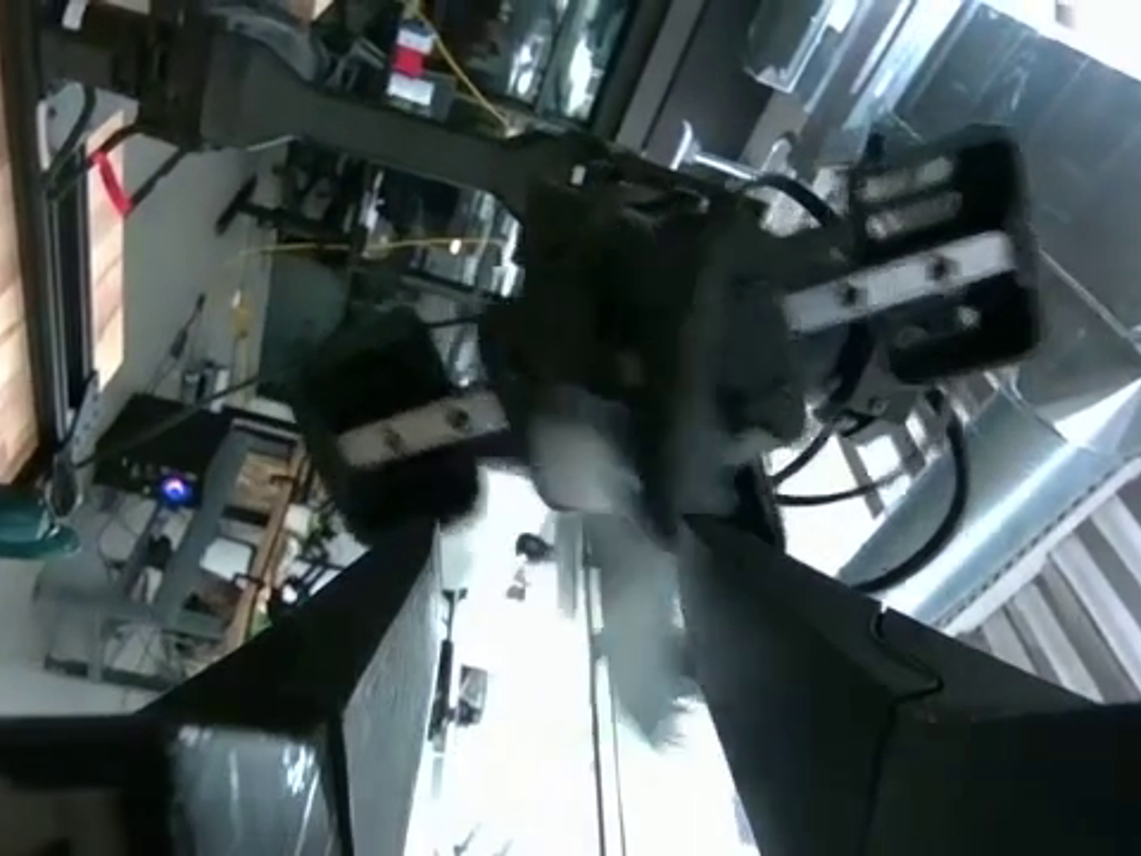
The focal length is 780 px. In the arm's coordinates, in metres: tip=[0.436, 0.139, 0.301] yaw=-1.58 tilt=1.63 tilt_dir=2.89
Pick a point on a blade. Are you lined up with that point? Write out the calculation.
Blade: at (578, 452)
Spot straight below the gripper: left of the picture
Error right in the picture ≈ -0.041 m (as if seen from straight overhead; perspective puts the point's pixel right of the landing spot)
Error up in the picture ≈ -0.084 m
Picture right, in the arm's axes = (cos(yaw), sin(yaw)) = (cos(-1.58), sin(-1.58)) = (-0.009, -1.000)
Picture up, in the arm's axes = (-sin(yaw), cos(yaw)) = (1.000, -0.009)
Move = error right · picture right + error up · picture up = -0.041 · (-0.009, -1.000) + (-0.084) · (1.000, -0.009) = (-0.084, 0.042) m
New position = tip + move = (0.436, 0.139) + (-0.084, 0.042) = (0.352, 0.181) m
Distance to move = √((-0.084)² + 0.042²) = 0.094 m
Lined up (within 0.02 m)? 0.094 ≥ 0.02, so no
